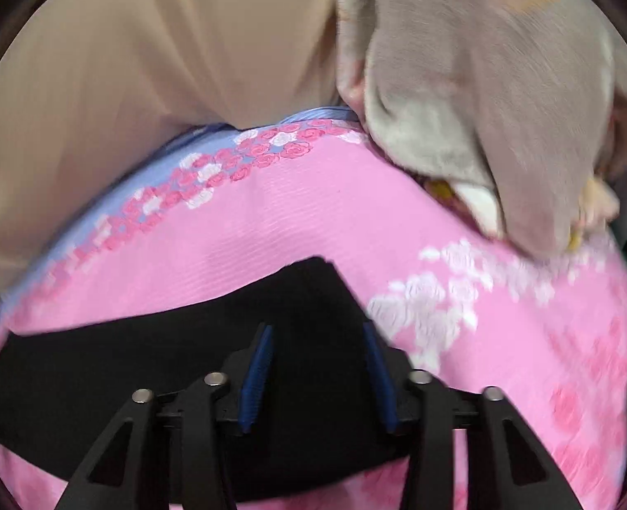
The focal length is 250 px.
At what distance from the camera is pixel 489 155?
0.178 m

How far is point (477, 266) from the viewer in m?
0.145

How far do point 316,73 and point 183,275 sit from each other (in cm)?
28.7

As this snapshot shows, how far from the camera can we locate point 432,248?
15.0 centimetres

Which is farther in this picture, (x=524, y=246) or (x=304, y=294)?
(x=524, y=246)

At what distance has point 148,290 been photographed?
0.567ft

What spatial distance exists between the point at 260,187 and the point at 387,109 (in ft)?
0.464

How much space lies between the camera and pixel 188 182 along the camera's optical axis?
0.894 feet

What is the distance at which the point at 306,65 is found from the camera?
258mm

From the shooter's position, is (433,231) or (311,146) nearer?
(433,231)

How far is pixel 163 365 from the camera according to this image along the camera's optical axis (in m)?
0.128

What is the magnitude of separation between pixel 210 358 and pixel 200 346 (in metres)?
0.011

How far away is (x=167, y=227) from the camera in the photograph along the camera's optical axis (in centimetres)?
22.4

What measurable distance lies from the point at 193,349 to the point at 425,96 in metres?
0.274

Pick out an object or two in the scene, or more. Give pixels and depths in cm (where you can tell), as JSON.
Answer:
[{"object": "beige curtain", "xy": [152, 64]}, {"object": "pants", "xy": [152, 360], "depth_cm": 13.0}]

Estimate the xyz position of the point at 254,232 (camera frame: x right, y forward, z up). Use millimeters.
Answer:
(-44, 187, 17)

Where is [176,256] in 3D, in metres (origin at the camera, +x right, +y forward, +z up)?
(-0.115, 0.192, 0.000)

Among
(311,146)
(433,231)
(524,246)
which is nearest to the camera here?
(433,231)
